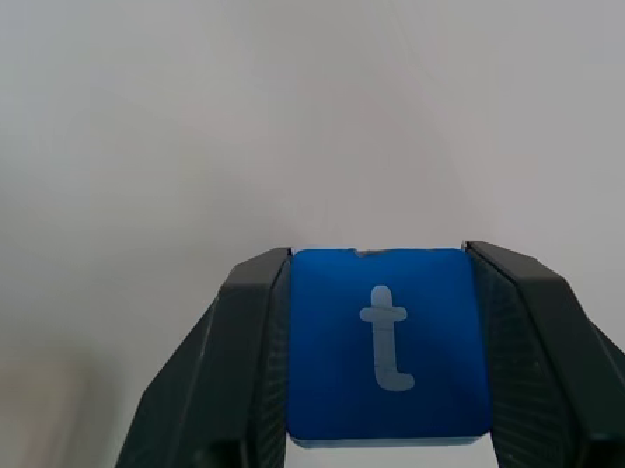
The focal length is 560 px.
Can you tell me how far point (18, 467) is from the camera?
0.382 feet

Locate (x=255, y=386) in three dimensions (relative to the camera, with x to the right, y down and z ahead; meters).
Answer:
(-0.006, 0.017, 0.064)

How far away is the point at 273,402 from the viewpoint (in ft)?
0.23

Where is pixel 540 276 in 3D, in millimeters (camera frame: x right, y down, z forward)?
(32, 6, 76)

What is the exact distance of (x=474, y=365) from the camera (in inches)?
3.51

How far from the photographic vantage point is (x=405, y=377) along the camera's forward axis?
3.50 inches

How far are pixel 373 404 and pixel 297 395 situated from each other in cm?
1.2

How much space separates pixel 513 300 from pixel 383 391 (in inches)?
1.04

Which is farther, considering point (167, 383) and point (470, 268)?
point (470, 268)

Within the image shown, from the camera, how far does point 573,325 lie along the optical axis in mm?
67

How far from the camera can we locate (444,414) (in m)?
0.09

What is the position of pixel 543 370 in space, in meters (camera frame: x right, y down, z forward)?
(0.027, 0.016, 0.063)

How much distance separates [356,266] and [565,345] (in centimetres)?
4.3

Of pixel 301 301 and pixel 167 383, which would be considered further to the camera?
pixel 301 301

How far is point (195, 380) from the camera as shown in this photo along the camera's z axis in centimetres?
6.5

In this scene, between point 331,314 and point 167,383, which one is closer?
point 167,383

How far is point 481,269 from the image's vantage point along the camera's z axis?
0.09 metres

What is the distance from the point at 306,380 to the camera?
0.09 meters
